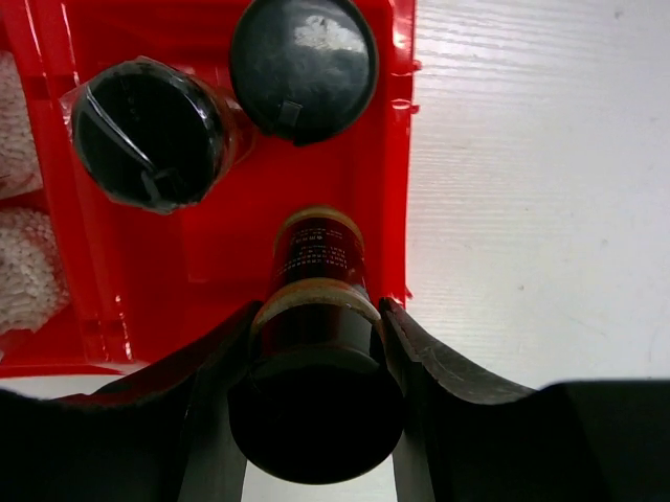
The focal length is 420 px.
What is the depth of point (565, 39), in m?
0.215
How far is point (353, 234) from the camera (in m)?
0.156
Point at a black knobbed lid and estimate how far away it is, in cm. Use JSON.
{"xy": [304, 54], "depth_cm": 11.2}
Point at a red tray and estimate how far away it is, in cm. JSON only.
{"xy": [154, 279], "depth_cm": 19.1}
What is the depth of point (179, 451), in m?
0.066
